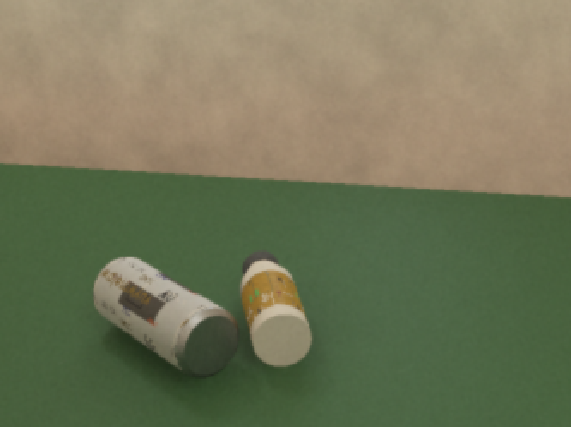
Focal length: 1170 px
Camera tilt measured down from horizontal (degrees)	24 deg
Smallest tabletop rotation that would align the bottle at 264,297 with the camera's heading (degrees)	5 deg
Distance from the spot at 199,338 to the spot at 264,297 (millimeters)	62 millimetres
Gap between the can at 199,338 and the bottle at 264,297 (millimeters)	8 millimetres
